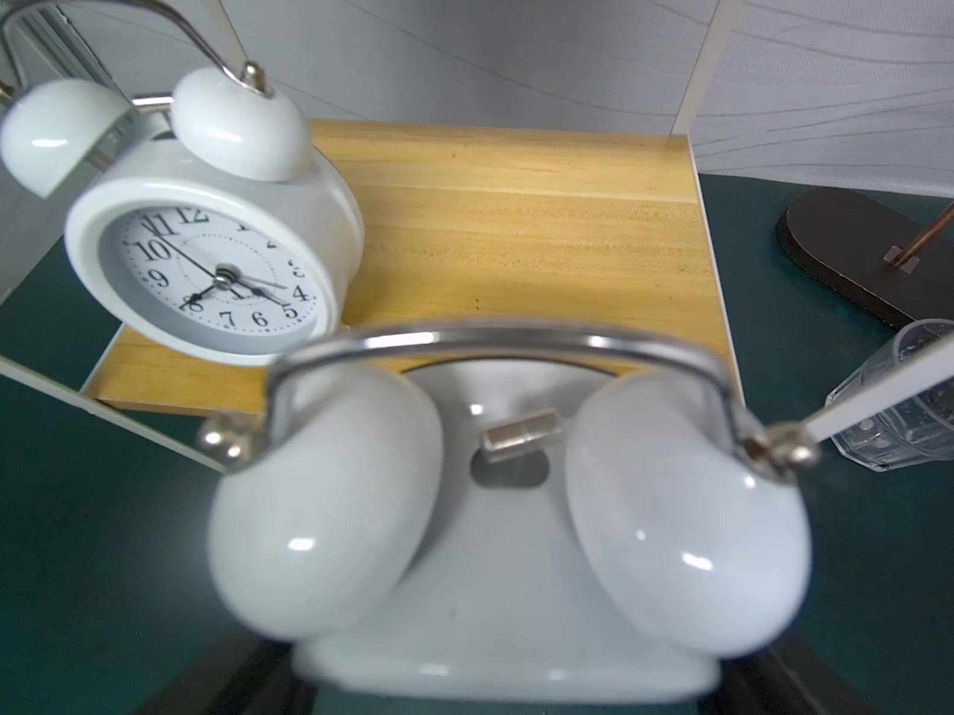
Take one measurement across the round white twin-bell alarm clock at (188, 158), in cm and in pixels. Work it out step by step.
Actual size ≈ 7.8 cm
Opposite edges: (65, 240), (284, 96)
Size in pixels = √((284 - 65)² + (240 - 96)²) = 262 px
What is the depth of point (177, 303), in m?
0.154
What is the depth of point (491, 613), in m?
0.066
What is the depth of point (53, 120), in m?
0.109
